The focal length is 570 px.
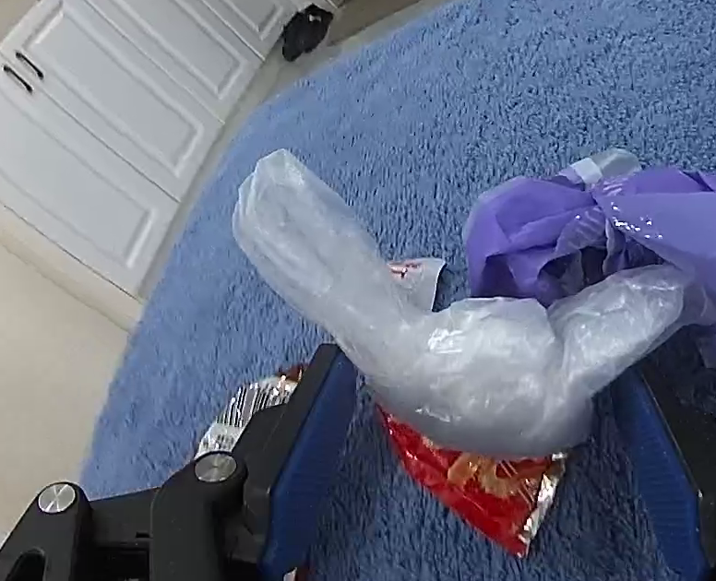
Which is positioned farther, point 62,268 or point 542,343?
point 62,268

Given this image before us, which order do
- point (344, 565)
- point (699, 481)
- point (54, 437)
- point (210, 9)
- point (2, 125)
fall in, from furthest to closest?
point (210, 9) > point (54, 437) > point (2, 125) > point (344, 565) > point (699, 481)

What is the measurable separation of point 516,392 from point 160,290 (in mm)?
360

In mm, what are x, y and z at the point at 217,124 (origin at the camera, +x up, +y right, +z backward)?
(567, -520, -1930)

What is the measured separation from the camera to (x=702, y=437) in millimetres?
77

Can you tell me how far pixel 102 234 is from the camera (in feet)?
5.286

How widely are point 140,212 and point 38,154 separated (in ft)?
1.275

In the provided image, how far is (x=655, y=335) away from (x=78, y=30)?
75.90 inches

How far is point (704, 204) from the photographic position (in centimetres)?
9.0

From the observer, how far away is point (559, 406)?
0.317ft

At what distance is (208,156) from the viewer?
1900 millimetres

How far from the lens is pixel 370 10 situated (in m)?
1.876

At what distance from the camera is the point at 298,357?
9.40 inches

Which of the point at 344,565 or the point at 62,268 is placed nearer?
the point at 344,565

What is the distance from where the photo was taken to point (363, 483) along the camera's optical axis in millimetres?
179

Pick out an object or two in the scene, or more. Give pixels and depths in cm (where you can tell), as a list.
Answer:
- clear plastic bag (465, 356)
- crumpled purple plastic bag (660, 254): 9.4 cm
- red chip packet (493, 493): 14.0 cm

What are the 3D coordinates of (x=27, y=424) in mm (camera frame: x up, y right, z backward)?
(-427, -1016, -1475)

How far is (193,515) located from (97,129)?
1797 millimetres
